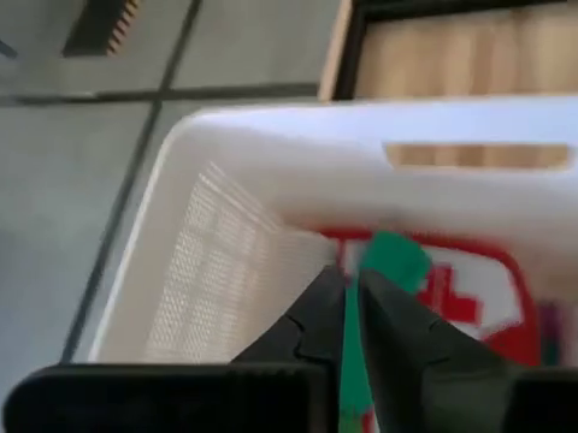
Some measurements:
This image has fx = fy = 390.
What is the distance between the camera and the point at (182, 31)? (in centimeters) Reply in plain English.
Relative to the camera, the point at (182, 31) sits at a depth of 206.1 centimeters.
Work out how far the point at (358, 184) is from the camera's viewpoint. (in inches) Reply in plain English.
Relative to the camera, the point at (358, 184) sits at a depth of 8.9 inches.
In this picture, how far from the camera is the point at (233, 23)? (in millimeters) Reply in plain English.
The depth of the point at (233, 23) is 1923 millimeters.
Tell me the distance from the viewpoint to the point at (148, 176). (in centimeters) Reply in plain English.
The z-distance from the camera to the point at (148, 176) is 178.6 centimeters.
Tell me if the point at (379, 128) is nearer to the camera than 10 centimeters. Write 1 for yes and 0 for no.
0
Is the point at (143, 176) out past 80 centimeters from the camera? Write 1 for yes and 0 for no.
1
